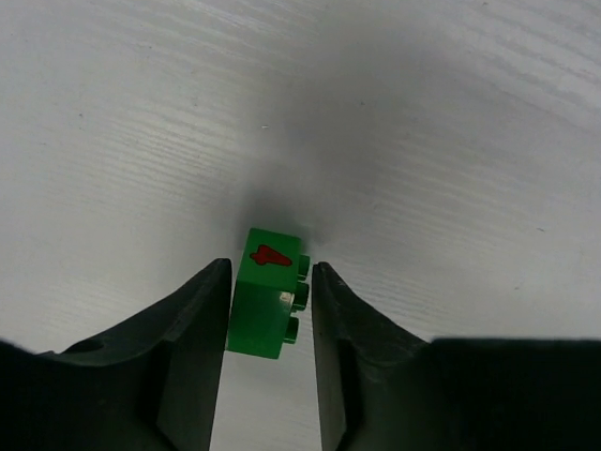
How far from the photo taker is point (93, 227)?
155 mm

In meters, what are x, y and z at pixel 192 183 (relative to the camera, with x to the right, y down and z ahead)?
(-0.038, -0.015, 0.144)

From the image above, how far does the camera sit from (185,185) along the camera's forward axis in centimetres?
14.5

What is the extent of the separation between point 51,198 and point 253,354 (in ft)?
0.30

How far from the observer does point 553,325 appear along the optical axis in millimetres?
171

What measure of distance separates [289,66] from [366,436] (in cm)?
10.1

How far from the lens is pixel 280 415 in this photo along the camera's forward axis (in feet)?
0.67

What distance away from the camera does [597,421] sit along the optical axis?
1.24 inches

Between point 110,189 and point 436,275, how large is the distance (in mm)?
124

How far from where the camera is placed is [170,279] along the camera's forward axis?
16.6 centimetres

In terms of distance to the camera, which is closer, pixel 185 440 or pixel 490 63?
pixel 185 440

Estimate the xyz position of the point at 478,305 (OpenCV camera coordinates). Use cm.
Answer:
(7.0, 3.2, 16.7)

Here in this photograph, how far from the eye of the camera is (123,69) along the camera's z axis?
126 mm

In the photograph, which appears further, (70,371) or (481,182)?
(481,182)

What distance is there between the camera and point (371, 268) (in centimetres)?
16.0

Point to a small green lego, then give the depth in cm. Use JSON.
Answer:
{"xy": [267, 306], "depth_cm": 13.3}

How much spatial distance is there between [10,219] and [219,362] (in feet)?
0.33

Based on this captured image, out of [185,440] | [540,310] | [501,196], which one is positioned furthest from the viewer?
[540,310]
